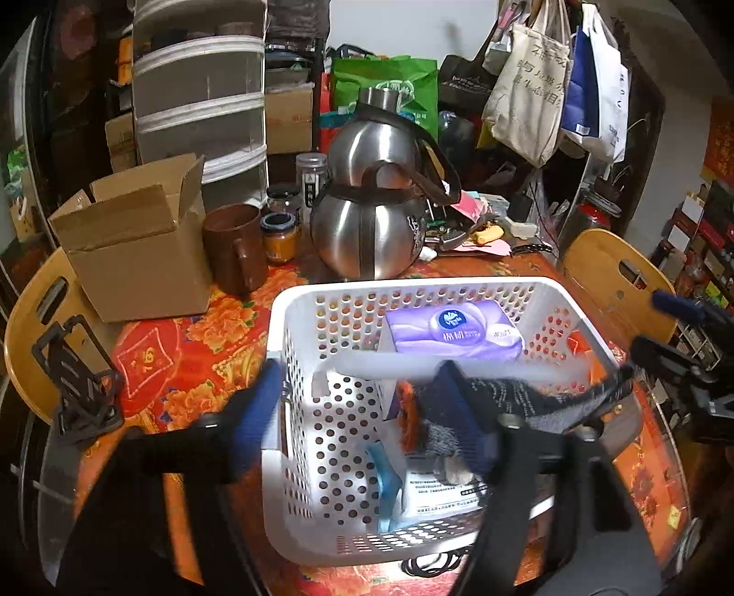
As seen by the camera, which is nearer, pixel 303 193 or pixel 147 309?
pixel 147 309

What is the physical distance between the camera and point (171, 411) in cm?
24.7

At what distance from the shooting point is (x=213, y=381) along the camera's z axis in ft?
0.942

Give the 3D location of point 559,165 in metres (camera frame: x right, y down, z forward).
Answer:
(0.664, -0.414, 0.697)

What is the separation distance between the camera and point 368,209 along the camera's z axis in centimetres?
33.1

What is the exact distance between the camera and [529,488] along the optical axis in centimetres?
4.7

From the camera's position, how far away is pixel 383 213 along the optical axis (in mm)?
333

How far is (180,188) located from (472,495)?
0.393 metres

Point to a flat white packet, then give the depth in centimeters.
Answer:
(441, 495), 15.7 centimeters

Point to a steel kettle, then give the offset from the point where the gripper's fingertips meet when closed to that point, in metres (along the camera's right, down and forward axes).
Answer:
(372,229), offset (0.015, -0.107, 0.205)

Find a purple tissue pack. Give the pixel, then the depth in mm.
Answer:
(454, 333), 225 mm

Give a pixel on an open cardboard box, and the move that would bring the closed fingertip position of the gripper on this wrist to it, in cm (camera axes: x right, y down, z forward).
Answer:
(133, 243), offset (-26.5, -8.9, 11.9)

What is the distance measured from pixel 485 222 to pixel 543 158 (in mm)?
309

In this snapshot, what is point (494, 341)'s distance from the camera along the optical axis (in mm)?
218

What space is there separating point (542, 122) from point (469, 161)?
17.58 inches

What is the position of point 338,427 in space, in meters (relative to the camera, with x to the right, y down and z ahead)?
(-0.021, 0.136, 0.254)

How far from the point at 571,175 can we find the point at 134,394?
1.221m

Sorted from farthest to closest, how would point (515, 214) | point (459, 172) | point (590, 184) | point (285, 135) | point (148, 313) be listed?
point (590, 184) → point (459, 172) → point (285, 135) → point (515, 214) → point (148, 313)

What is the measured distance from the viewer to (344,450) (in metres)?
0.237

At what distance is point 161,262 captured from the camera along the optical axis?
0.919ft

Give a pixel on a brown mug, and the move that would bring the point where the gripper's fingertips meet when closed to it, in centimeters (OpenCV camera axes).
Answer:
[236,248], offset (-15.9, -8.9, 20.8)

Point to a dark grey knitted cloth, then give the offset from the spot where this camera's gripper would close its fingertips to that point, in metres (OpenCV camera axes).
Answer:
(523, 399), offset (0.090, 0.025, -0.003)

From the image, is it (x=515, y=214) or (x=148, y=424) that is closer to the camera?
(x=148, y=424)
